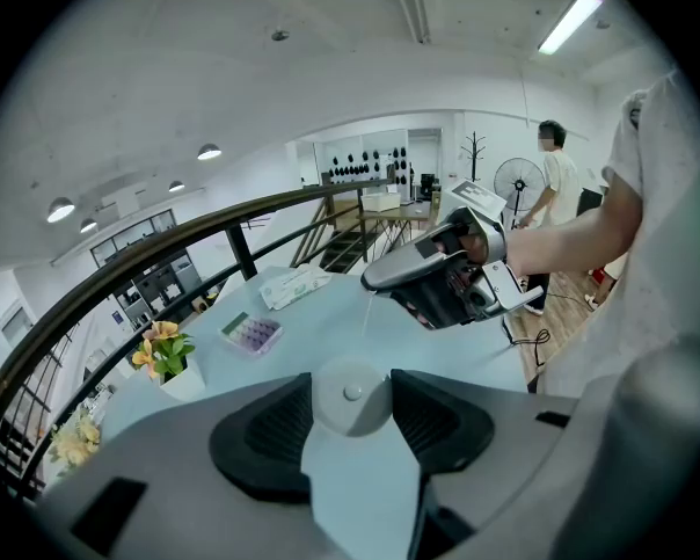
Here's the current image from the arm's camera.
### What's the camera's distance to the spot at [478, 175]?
Roughly 2.08 m

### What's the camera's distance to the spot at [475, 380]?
Roughly 0.22 m

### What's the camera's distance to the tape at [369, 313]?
Roughly 0.39 m

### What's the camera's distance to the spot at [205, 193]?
Roughly 4.35 m

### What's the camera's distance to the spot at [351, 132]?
Roughly 3.49 m

